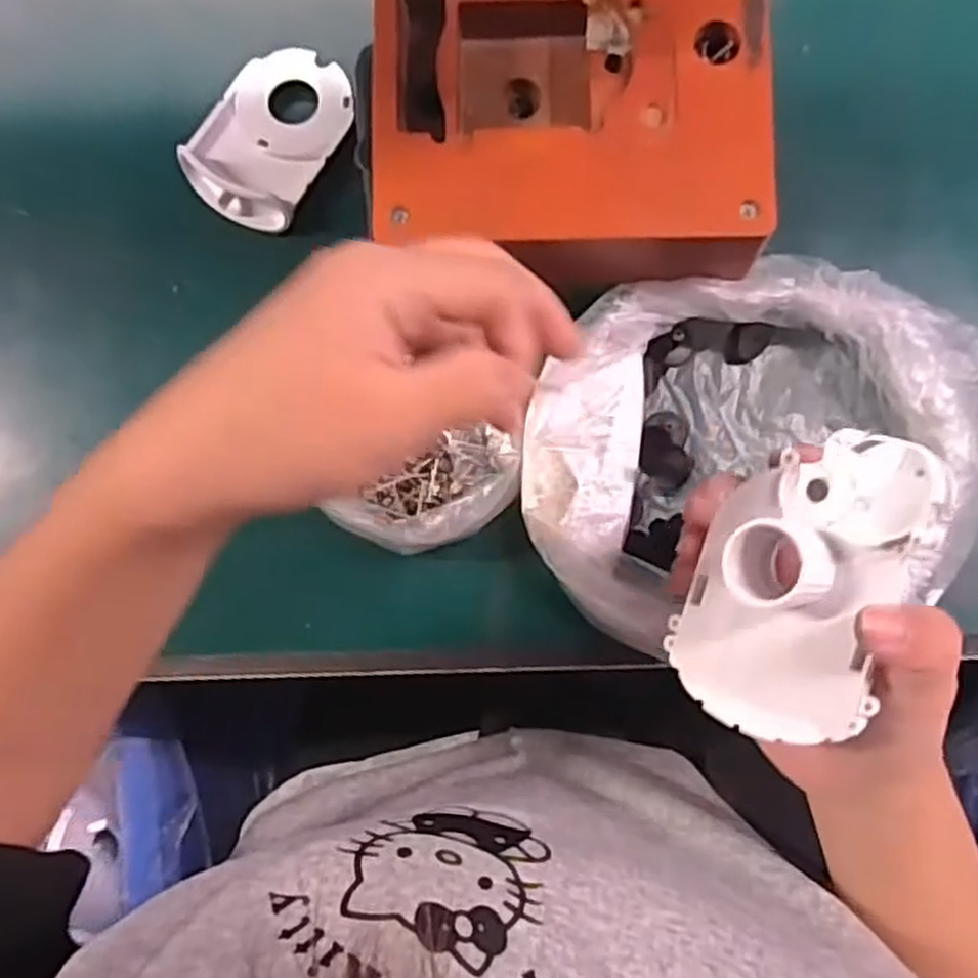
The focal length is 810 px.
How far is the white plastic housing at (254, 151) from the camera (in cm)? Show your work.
Edges: (316, 53), (217, 212)
True span ~ 8.7 cm
Span in pixels = sqrt((316 - 217)**2 + (212 - 53)**2) = 187 px
Distance = focal length * true span / span in pixels = 810 * 8.7 / 187 = 37.7 cm
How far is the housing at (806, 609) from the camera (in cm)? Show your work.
Edges: (861, 430), (748, 737)
True span ~ 10.5 cm
Span in pixels = sqrt((861 - 748)**2 + (737 - 430)**2) = 327 px
Distance = focal length * true span / span in pixels = 810 * 10.5 / 327 = 26.0 cm
